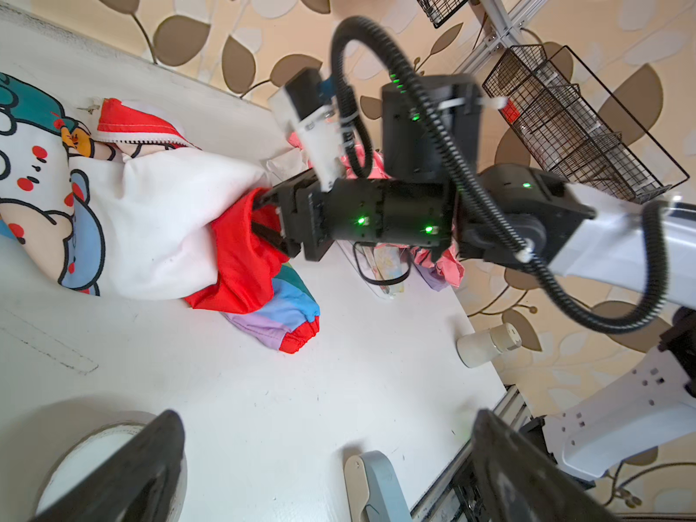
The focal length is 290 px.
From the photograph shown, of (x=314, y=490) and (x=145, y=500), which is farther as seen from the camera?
(x=314, y=490)

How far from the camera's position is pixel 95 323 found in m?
0.249

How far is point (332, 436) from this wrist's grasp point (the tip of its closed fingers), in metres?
0.303

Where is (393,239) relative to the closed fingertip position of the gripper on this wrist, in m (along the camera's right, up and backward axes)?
(0.048, 0.069, -0.178)

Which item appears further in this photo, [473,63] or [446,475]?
[473,63]

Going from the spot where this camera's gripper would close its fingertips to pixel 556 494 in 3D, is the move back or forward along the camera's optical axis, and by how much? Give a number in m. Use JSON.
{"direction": "back", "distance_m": 0.030}

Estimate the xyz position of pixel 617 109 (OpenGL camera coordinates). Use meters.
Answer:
(0.540, 0.285, -0.625)

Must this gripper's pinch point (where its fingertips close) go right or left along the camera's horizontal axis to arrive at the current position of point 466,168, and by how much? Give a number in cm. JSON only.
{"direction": "right", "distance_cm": 7.7}

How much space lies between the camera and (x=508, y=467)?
0.255 ft

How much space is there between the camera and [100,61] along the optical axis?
0.384m

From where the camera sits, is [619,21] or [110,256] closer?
[110,256]

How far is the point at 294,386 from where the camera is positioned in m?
0.354

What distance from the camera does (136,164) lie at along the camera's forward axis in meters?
0.231

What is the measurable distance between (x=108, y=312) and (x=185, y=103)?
350mm

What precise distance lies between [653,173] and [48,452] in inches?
36.65

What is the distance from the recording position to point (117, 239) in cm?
23.7

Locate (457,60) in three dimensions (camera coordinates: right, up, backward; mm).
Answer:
(287, 496, -792)

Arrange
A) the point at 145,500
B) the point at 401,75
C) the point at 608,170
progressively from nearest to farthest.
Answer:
the point at 145,500 < the point at 401,75 < the point at 608,170

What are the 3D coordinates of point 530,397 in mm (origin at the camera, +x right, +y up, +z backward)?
(442, -311, -744)

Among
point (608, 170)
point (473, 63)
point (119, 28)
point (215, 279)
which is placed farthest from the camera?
point (473, 63)

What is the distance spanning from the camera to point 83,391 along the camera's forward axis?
224 mm

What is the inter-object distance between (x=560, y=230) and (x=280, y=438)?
1.043 feet

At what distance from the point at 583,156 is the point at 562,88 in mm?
149

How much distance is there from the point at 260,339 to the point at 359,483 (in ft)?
0.616

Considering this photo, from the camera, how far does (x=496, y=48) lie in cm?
74.7

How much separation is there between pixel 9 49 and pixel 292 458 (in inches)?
21.24

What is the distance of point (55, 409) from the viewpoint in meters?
0.209
